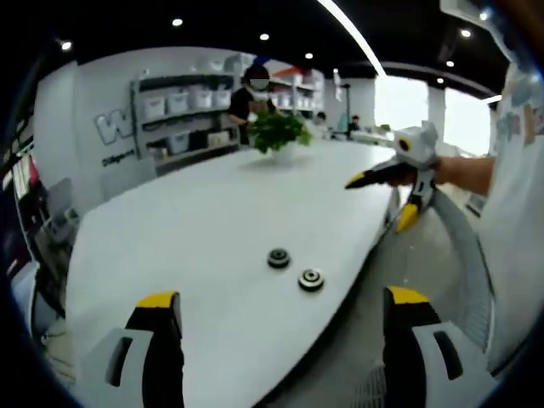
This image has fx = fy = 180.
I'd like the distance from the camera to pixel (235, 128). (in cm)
281
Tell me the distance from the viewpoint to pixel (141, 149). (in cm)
179
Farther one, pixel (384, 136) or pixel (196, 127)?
pixel (384, 136)
